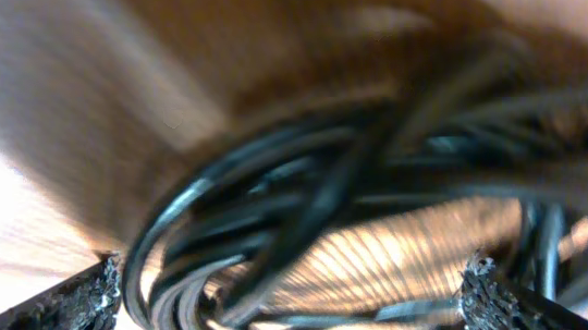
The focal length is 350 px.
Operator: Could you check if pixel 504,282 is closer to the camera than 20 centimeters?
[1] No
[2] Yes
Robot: 2
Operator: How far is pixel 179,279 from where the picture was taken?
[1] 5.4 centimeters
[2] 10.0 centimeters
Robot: 2
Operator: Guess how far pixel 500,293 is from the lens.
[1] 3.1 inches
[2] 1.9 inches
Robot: 1
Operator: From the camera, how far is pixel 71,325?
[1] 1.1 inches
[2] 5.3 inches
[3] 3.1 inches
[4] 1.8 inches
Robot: 3
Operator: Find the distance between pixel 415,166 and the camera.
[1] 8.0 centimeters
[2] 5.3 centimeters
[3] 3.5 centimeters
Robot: 1
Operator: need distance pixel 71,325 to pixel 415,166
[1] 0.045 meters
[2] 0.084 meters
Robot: 2
